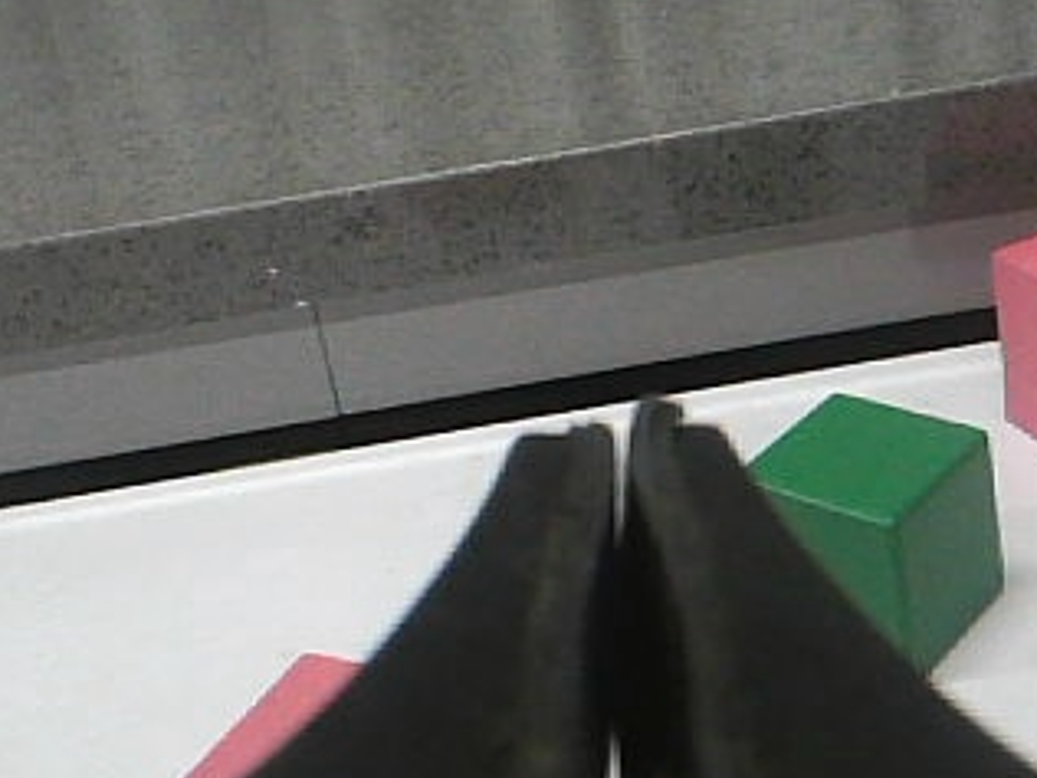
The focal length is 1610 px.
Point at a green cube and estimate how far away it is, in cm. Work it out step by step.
Pixel: (881, 487)
Edges: (814, 412), (995, 593)
Size in pixels = √((995 − 814)² + (593 − 412)²) = 256 px
Actual size ≈ 6.7 cm
Distance = focal length × actual size ÷ size in pixels = 1610 × 6.7 ÷ 256 = 42.1 cm
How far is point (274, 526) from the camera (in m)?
0.530
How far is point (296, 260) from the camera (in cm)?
54.4
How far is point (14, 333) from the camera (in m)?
0.549
